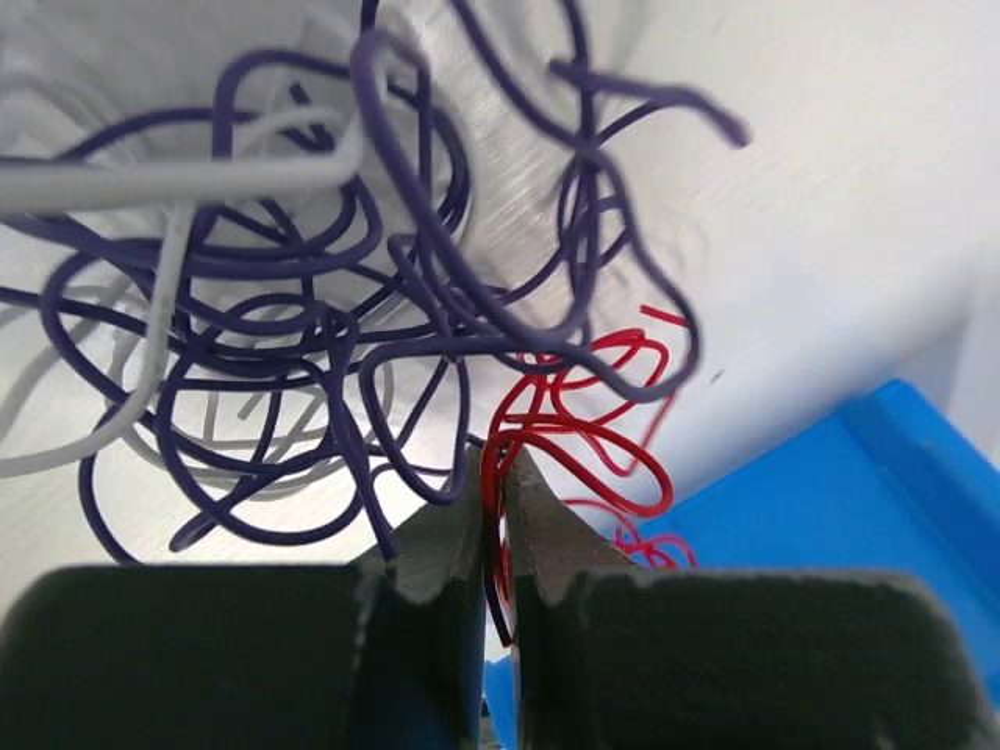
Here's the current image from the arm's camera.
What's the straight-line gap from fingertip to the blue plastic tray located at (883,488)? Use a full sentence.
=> From the end effector fingertips to the blue plastic tray located at (883,488) it is 17.2 centimeters.
